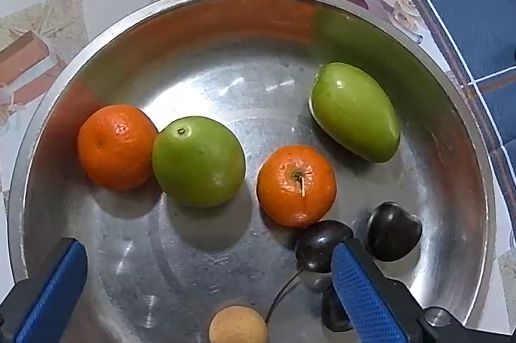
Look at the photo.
(1) Any idea how wide the tangerine seen at x=296, y=186 is?
Solution: 35 mm.
(2) Looking at this photo, what's the depth of the tangerine seen at x=296, y=186?
Solution: 149 mm.
(3) Depth-wise, which is further back, the steel bowl or the small tan round fruit seen at x=236, y=331?
Solution: The steel bowl.
